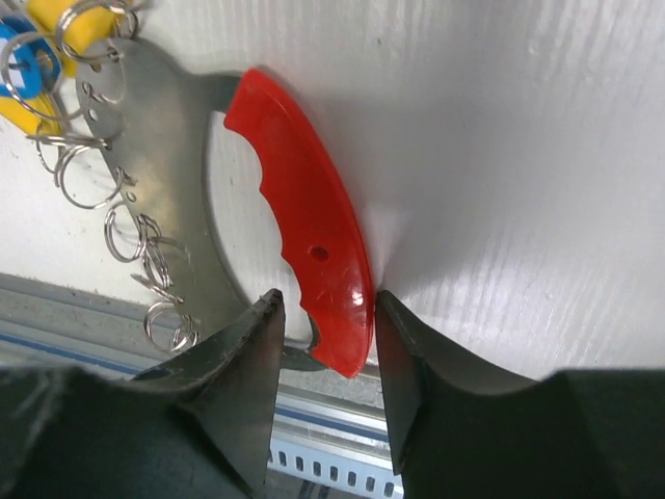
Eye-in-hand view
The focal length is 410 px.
Query: Tell me the distance from the viewpoint to the red curved strip located at (x=301, y=208). Reply in plain English.
Result: It's roughly 5.2 in from the lens.
Query: Can you tell how far the spot at (x=506, y=37) is from the camera? Reply in plain English.
Result: 3.8 in from the camera.
Query: Determine whether the spot at (x=224, y=266) is positioned at a distance of less than 10 in from the camera. Reply YES or NO.
Result: YES
Query: distance from the red curved strip located at (x=301, y=208) to the spot at (x=401, y=336)? Reply in plain English.
Result: Close to 2.1 in.
Query: Which is closer: the spot at (x=401, y=336), the spot at (x=212, y=210)? Reply in plain English.
Result: Should be the spot at (x=401, y=336).
Query: For the spot at (x=423, y=408) and the spot at (x=141, y=124), whose distance to the camera is larger? Reply in plain English.
Result: That would be the spot at (x=141, y=124).
